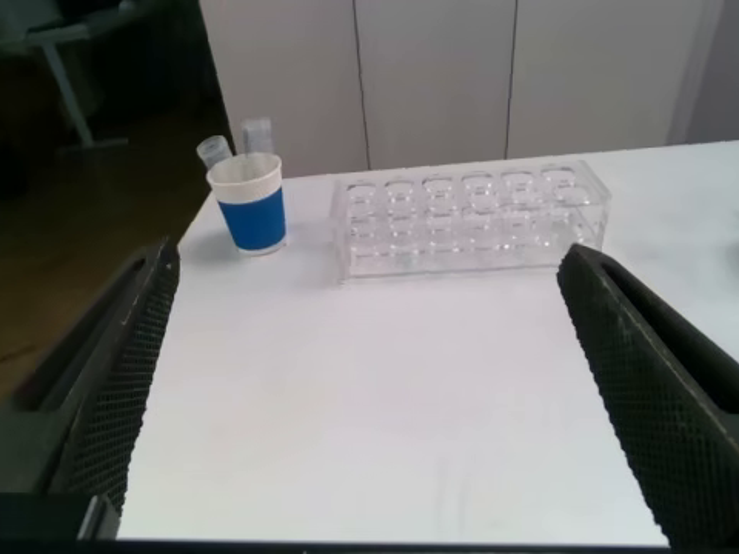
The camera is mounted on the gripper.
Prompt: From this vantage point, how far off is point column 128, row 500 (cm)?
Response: 31.6 centimeters

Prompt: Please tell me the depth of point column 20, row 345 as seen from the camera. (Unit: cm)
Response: 163.5 centimeters

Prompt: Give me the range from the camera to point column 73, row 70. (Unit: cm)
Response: 321.0 centimeters

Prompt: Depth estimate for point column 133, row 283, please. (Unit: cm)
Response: 9.6 centimeters

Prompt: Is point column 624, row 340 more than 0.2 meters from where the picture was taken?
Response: no

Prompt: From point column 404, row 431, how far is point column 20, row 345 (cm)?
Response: 180.1 centimeters

